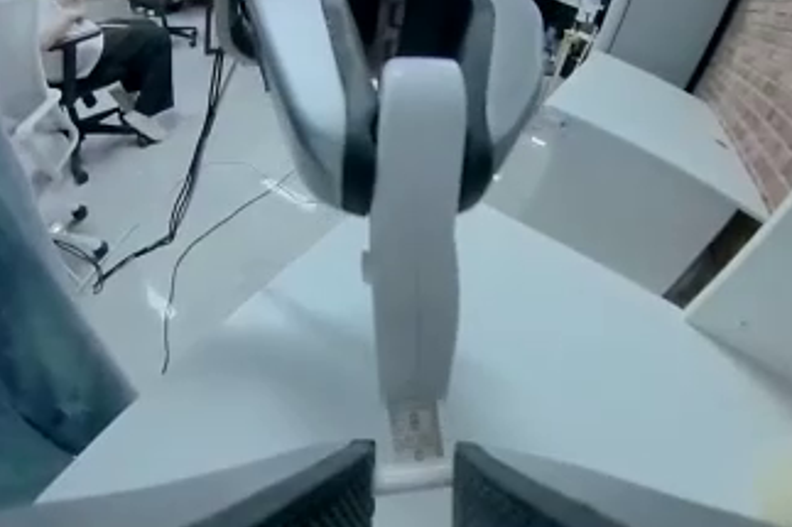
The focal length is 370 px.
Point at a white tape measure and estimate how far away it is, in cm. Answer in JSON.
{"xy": [413, 187], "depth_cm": 7.4}
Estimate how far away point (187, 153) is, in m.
1.634
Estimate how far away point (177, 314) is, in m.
1.062
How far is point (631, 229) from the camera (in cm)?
84.2
